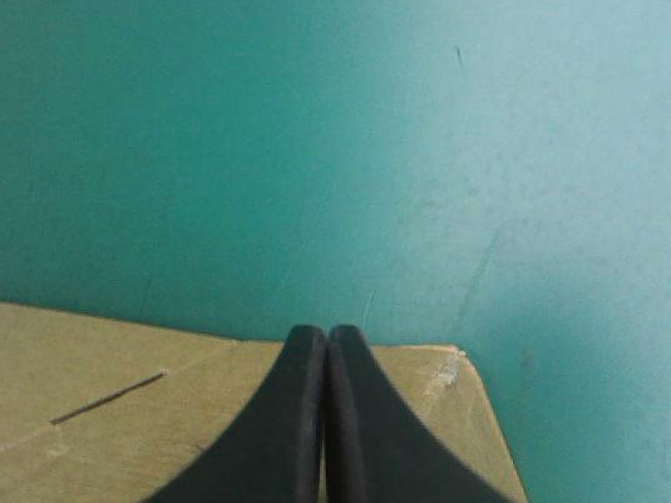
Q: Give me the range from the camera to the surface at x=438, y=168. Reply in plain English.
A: Measured from the camera, the surface at x=438, y=168 is 28.8 cm away.
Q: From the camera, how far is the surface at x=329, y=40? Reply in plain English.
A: The camera sees the surface at x=329, y=40 at a depth of 31.3 cm.
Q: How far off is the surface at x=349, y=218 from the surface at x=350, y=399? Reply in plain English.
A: A string stretched from the surface at x=350, y=399 to the surface at x=349, y=218 would measure 21.0 cm.
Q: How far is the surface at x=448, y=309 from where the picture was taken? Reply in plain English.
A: The depth of the surface at x=448, y=309 is 28.1 cm.
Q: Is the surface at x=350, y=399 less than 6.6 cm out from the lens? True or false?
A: False
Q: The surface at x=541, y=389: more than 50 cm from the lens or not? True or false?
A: False
